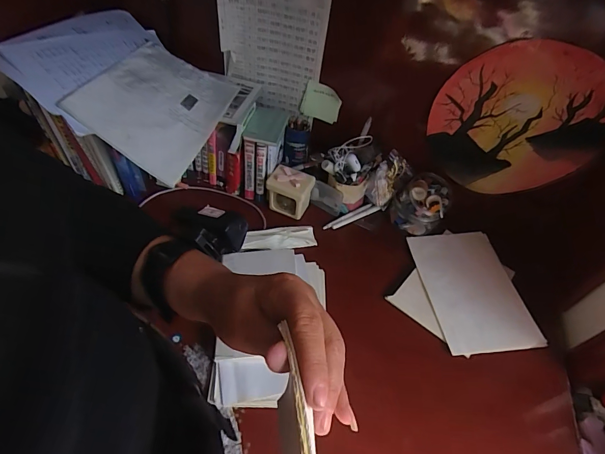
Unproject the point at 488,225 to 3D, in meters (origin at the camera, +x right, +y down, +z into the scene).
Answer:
(0.420, -0.003, 0.837)

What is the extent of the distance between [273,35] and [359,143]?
27.7 centimetres

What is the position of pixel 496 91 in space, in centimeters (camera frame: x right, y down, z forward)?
(36.3, -25.4, 69.2)

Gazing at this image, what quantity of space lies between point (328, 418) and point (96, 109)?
59.8 centimetres

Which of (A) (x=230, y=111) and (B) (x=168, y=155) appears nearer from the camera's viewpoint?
(B) (x=168, y=155)

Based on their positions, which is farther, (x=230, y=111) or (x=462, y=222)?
(x=462, y=222)

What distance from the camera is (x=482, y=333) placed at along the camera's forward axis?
68.4 centimetres

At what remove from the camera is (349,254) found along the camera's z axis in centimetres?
79.6

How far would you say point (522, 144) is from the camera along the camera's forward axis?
0.759m

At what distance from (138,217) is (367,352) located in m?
0.447

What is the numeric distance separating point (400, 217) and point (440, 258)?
0.408 feet

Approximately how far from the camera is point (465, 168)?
83.1cm

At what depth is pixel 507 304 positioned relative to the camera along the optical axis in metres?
0.726

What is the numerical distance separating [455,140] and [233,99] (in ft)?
1.567

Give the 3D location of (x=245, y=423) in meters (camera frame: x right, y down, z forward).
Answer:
(-0.088, 0.306, 0.575)

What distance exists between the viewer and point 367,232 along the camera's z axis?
33.28 inches

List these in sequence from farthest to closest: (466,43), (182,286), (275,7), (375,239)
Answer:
(466,43), (375,239), (275,7), (182,286)

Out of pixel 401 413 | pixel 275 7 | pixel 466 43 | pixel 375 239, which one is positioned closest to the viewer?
pixel 401 413

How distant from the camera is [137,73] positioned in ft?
2.275

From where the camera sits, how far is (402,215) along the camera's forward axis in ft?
2.736

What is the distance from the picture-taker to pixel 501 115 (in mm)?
728

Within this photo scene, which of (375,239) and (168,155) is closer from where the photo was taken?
(168,155)

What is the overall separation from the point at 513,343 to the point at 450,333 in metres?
0.118
